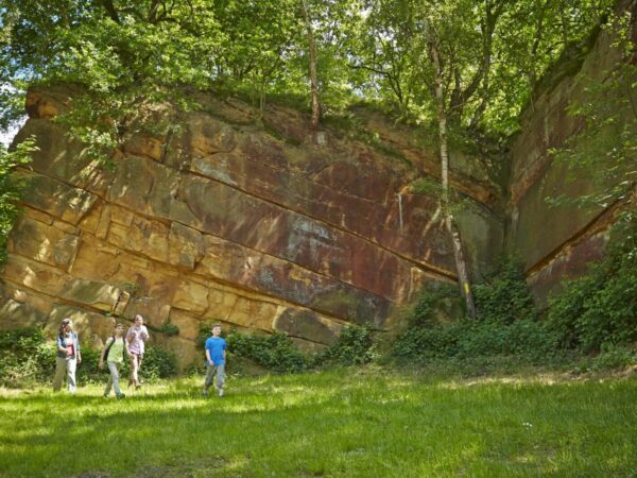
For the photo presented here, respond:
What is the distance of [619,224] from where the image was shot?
490 inches

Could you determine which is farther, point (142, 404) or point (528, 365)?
point (528, 365)

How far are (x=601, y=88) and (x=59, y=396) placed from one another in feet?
44.8

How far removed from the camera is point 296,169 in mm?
20078

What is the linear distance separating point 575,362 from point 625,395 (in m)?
4.58

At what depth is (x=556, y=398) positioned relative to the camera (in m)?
8.68

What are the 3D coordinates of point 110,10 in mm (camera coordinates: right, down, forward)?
(-8470, -9336, 21391)

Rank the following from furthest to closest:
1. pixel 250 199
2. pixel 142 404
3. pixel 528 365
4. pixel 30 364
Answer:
pixel 250 199, pixel 30 364, pixel 528 365, pixel 142 404

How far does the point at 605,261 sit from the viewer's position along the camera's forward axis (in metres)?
13.3

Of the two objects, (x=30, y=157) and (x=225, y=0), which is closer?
(x=30, y=157)

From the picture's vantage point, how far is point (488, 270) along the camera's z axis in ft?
66.2

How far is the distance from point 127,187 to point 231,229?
4010mm

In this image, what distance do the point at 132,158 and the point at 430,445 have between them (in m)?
15.9

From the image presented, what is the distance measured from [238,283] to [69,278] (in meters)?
5.74

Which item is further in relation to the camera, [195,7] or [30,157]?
[195,7]

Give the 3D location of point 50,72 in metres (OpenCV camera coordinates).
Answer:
(-8.94, -5.54, 17.48)

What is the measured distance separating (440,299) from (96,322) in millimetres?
11990

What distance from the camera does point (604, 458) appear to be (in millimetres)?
5648

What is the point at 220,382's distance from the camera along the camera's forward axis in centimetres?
1186

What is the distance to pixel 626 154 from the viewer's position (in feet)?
37.8

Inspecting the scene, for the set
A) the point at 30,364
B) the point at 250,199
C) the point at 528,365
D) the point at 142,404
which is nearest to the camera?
the point at 142,404

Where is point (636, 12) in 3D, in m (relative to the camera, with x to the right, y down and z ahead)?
(8.24, -5.87, 13.59)

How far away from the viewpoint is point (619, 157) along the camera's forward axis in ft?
34.4
